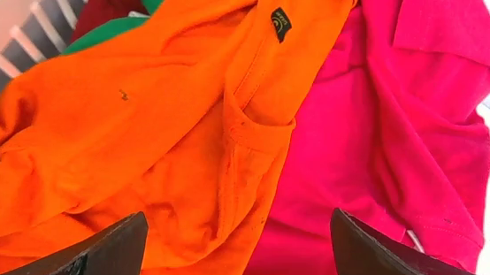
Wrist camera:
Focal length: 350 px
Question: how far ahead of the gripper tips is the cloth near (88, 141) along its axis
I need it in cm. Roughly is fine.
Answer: 9cm

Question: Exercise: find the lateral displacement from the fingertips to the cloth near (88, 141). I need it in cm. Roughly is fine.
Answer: left by 10cm

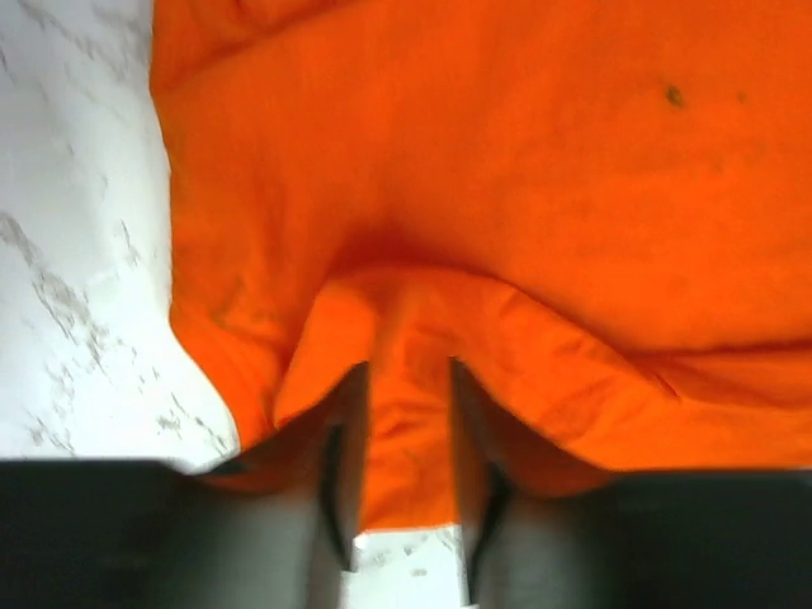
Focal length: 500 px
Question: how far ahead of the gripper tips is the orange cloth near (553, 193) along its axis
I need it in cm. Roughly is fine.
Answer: 8cm

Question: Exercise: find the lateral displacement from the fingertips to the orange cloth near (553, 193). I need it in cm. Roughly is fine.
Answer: right by 6cm

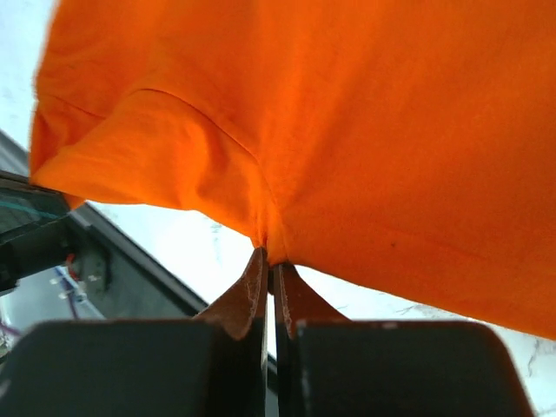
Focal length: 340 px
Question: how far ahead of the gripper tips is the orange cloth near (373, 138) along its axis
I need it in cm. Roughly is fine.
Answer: 4cm

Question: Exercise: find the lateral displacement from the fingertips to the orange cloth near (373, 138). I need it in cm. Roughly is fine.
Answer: right by 5cm

